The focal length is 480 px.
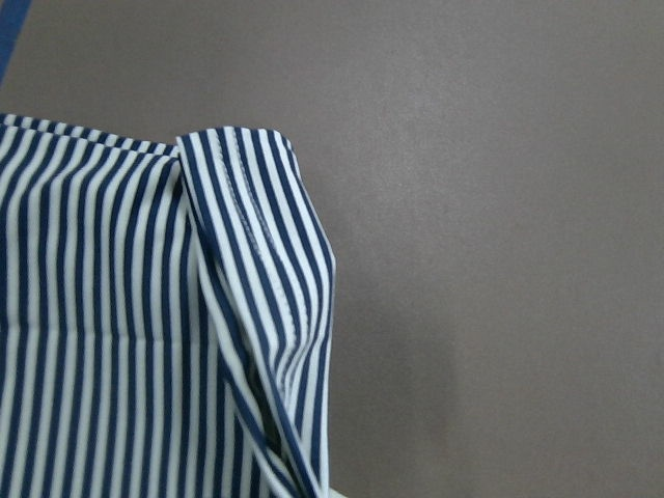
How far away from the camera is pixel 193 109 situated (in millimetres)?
199

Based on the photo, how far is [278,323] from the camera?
0.505ft

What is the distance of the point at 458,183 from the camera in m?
0.214

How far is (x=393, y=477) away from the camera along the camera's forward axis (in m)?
0.178

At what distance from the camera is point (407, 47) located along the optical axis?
227 mm

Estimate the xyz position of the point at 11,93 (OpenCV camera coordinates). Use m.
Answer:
(-0.126, -0.060, 0.187)

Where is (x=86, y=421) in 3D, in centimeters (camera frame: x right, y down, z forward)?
(-8.1, 5.7, 15.7)

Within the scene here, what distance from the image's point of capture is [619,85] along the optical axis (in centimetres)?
24.6

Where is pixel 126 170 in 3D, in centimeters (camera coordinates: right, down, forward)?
(-7.6, -2.8, 17.6)

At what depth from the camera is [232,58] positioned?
20.8cm

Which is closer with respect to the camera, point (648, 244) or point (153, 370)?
point (153, 370)

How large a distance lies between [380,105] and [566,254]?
0.108 metres

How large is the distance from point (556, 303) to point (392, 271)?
0.075 m

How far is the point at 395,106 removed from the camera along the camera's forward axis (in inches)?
8.58

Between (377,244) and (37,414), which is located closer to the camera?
(37,414)

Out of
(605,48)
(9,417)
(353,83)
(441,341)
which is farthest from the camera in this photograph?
(605,48)

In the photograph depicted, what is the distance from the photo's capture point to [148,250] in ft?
0.545

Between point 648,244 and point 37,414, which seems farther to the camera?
point 648,244

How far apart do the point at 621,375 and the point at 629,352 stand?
0.036ft

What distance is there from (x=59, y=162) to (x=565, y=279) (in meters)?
0.212

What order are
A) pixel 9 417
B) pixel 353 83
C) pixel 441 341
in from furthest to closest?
pixel 353 83 > pixel 441 341 > pixel 9 417

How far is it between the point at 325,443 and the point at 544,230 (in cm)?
13.3

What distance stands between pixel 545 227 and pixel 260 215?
0.430 feet
